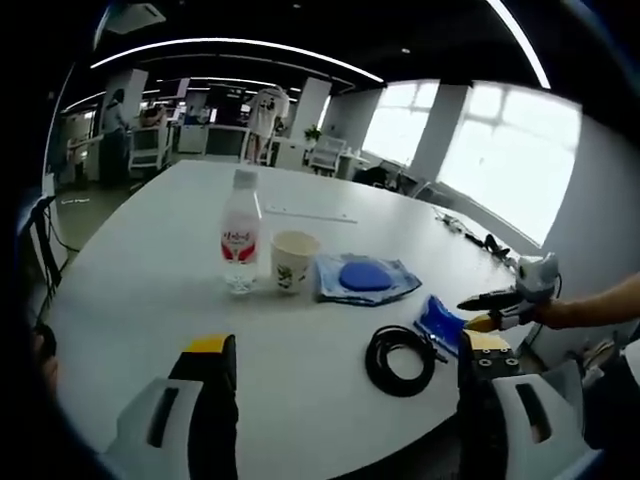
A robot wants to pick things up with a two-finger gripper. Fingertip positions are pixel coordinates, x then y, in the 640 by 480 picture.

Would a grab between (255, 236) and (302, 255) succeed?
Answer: No

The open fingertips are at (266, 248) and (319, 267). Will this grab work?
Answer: Yes

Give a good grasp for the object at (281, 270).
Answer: [[265, 248], [319, 268]]

